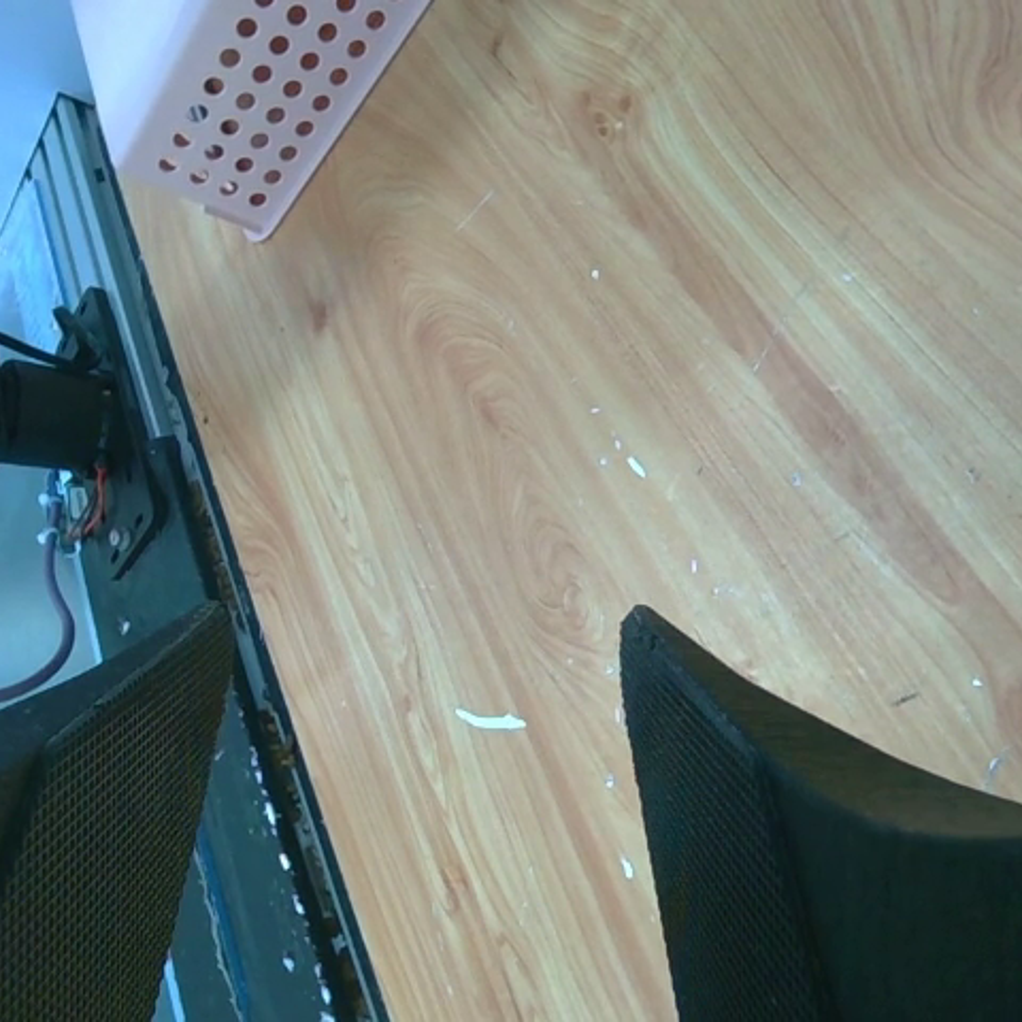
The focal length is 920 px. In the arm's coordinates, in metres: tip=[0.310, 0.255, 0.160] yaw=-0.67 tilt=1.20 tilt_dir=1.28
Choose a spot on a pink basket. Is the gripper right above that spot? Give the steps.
Pink basket: at (233, 79)
Going straight down, the gripper lands at: (801, 644)
Error right in the picture: about -0.203 m
Error up in the picture: about 0.240 m
Picture right, in the arm's axes = (cos(yaw), sin(yaw)) = (cos(-0.67), sin(-0.67)) = (0.784, -0.621)
Picture up, in the arm's axes = (-sin(yaw), cos(yaw)) = (0.621, 0.784)
Move = error right * picture right + error up * picture up = -0.203 * (0.784, -0.621) + 0.240 * (0.621, 0.784) = (-0.010, 0.314) m
Goal = tip + move = (0.310, 0.255) + (-0.010, 0.314) = (0.300, 0.569) m
Length of the move = sqrt((-0.010)^2 + 0.314^2) = 0.314 m
Lined up (within 0.02 m)? 0.314 >= 0.02, so no
